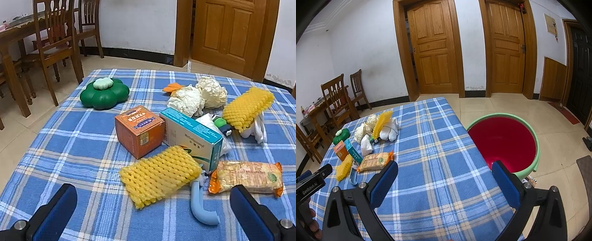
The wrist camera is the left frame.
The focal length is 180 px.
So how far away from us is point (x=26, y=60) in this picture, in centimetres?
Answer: approximately 122.6 cm
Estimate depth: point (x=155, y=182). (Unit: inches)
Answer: approximately 7.4 in
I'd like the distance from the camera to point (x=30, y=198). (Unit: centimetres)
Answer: approximately 18.1 cm
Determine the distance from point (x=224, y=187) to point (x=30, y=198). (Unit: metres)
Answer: approximately 0.238 m
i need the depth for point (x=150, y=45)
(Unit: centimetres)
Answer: approximately 198.8 cm
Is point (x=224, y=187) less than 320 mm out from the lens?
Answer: yes
